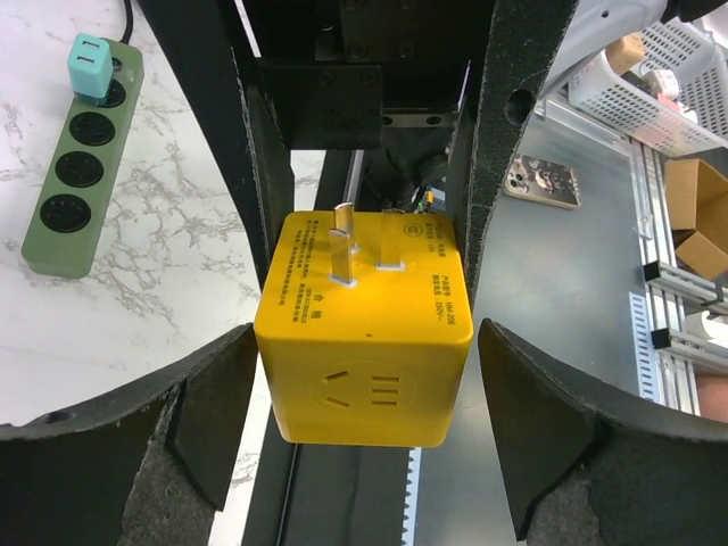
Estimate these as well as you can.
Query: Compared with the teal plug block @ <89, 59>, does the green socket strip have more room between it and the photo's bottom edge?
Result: No.
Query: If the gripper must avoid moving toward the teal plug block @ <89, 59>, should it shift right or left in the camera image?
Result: Right.
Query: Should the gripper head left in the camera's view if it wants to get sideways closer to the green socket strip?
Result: Yes.
